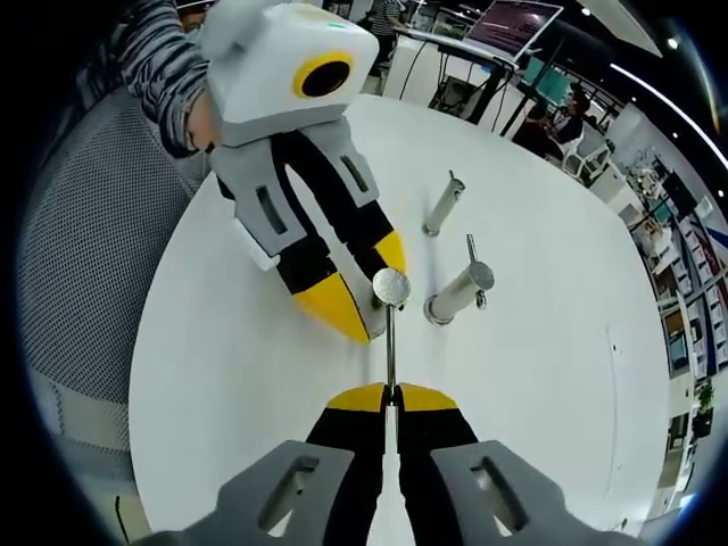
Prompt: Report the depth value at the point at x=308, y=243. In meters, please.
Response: Around 0.111 meters.

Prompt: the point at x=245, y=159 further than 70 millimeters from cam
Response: Yep.

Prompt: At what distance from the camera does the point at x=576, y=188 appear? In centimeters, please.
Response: Around 45.2 centimeters.

